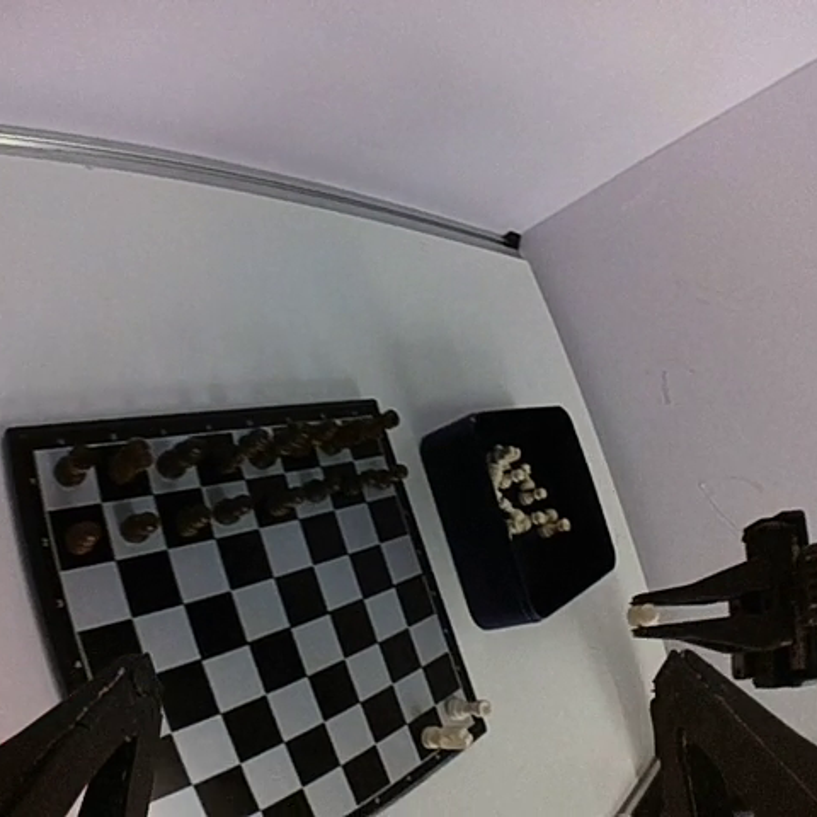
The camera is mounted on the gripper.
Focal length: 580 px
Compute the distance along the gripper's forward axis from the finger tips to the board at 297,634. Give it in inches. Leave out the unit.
6.9
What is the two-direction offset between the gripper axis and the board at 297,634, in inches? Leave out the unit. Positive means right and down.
-2.7, 7.2
